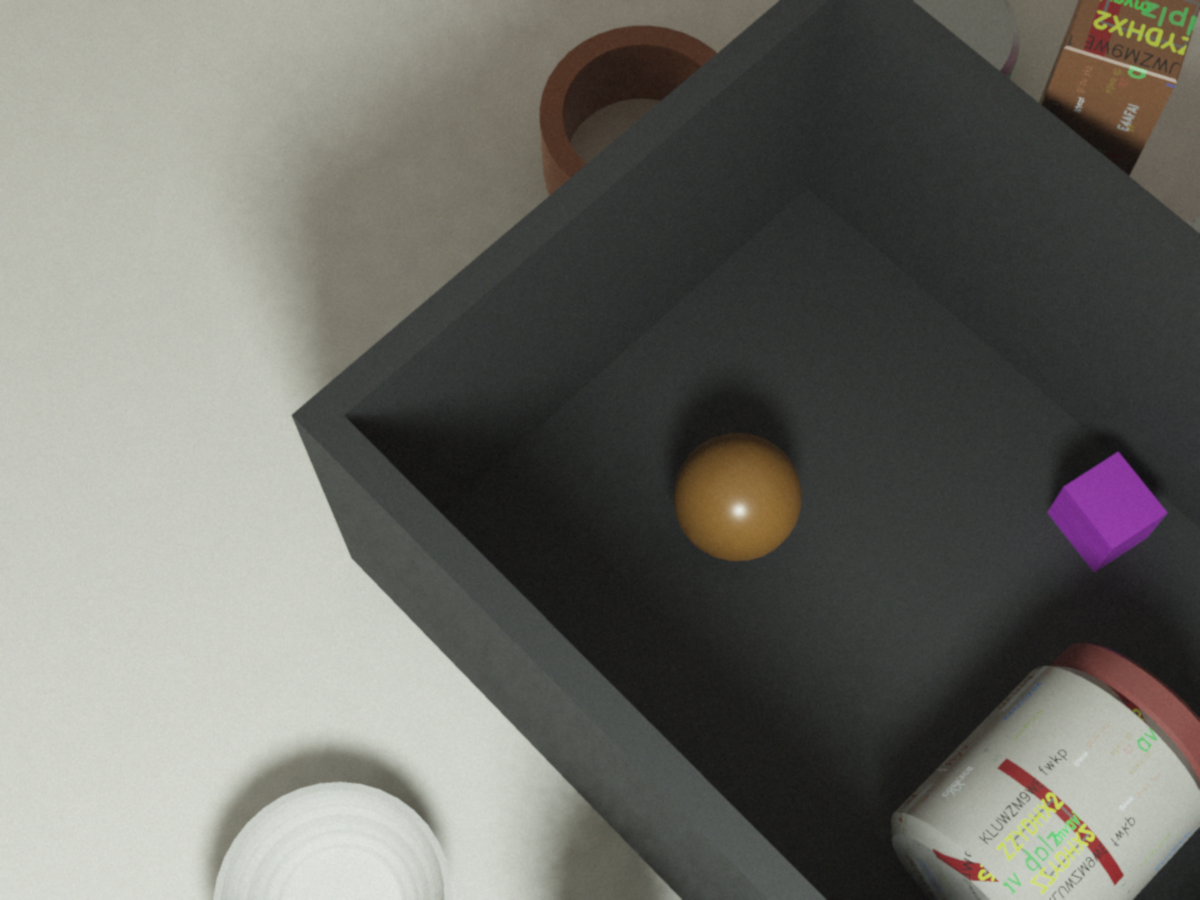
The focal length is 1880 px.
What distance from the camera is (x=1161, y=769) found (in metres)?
0.727

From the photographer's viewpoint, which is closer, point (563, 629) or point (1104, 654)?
point (1104, 654)

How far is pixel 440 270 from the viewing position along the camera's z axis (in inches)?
35.76

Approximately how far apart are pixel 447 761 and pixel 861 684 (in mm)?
185

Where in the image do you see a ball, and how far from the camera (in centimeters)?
(737,497), 80.3 centimeters

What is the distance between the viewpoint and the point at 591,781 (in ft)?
2.491

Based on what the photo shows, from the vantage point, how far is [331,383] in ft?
2.301

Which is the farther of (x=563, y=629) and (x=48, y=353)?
(x=48, y=353)

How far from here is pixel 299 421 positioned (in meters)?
0.696

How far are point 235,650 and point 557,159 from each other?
269mm

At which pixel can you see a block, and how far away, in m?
(1106, 511), 0.821 m

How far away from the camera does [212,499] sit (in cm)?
86.6

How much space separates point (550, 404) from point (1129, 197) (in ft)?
0.907

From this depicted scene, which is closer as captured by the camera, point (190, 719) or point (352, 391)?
point (352, 391)

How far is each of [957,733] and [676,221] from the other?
25.5 centimetres

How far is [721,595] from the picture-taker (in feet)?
2.768

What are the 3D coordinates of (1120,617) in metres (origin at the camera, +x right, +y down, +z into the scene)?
(0.233, 0.075, 0.839)

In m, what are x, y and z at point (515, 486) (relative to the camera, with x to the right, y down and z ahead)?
(-0.039, 0.017, 0.864)

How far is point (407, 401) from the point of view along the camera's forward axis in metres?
0.733
